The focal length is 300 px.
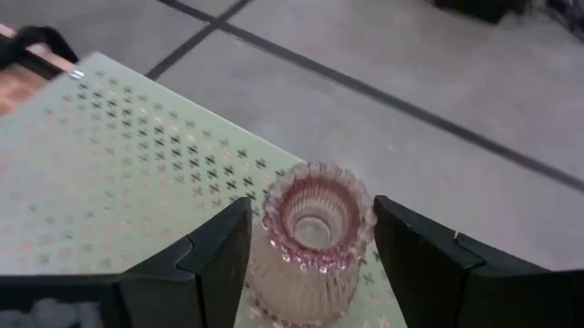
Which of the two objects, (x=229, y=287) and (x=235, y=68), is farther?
(x=235, y=68)

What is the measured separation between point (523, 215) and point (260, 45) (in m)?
1.505

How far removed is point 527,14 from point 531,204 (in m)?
1.478

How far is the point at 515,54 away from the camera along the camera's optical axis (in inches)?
68.84

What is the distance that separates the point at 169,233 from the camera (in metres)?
0.187

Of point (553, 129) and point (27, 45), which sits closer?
point (27, 45)

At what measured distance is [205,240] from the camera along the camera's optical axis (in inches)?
2.86

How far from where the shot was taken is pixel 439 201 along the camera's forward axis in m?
1.228

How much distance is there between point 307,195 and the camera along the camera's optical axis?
108mm

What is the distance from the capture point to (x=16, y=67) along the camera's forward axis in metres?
0.448

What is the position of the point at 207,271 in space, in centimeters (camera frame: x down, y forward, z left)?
(2.2, 6.2, 1.7)

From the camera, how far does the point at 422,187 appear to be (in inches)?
49.48

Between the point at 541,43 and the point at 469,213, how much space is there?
1387mm

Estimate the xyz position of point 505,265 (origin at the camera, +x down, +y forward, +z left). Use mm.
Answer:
(21, 62, -45)

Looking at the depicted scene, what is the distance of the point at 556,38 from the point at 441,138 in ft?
4.106

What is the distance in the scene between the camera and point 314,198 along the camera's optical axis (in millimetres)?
109

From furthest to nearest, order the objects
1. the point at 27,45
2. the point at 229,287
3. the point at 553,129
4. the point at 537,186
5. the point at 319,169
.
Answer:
the point at 553,129
the point at 537,186
the point at 27,45
the point at 319,169
the point at 229,287
